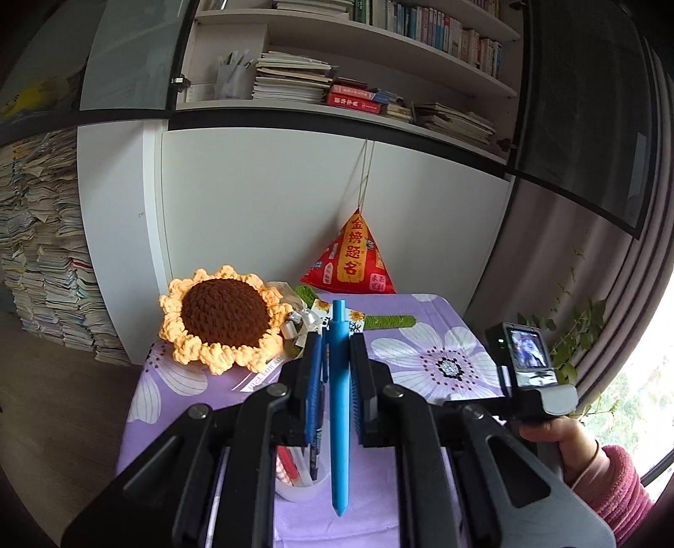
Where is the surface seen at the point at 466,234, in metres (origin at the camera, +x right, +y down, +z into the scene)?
(0.420, -0.134, 0.772)

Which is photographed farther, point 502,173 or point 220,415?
point 502,173

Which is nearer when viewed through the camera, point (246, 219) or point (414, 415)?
point (414, 415)

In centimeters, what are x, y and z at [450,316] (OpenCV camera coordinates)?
(24.1, 8.8, 51.4)

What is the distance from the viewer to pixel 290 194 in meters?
0.595

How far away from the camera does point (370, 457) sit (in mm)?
244

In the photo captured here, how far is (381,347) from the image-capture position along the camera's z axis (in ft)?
1.341

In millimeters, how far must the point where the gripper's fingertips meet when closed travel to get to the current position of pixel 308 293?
353

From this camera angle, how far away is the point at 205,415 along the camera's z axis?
64 millimetres

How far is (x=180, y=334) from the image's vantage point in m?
0.294

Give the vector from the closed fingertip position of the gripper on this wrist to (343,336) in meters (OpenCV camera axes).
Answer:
(0.003, -0.005, -0.009)

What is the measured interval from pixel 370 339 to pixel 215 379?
0.827 feet

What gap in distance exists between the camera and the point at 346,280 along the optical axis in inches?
22.59

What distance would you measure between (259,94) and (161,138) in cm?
26.1

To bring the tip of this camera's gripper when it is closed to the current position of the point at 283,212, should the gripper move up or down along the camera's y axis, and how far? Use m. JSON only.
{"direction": "up", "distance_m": 0.189}

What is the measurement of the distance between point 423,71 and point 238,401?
1046 millimetres

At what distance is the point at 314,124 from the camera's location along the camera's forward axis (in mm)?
534

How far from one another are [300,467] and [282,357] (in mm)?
168

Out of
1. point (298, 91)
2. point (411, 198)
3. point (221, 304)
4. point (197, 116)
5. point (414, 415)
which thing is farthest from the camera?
point (411, 198)

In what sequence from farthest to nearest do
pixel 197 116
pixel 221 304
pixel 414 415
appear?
pixel 197 116 > pixel 221 304 > pixel 414 415

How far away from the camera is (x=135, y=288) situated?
0.550m

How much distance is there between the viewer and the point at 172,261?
60.6cm

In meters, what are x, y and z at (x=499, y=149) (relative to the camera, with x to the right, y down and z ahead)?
(0.568, -0.442, 0.702)

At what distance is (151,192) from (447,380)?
72.7 cm

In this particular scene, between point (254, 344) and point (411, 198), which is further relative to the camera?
point (411, 198)

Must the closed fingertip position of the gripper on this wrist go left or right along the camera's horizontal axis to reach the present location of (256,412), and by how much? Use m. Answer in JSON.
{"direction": "left", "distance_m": 0.024}

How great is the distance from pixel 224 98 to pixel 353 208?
0.437 m
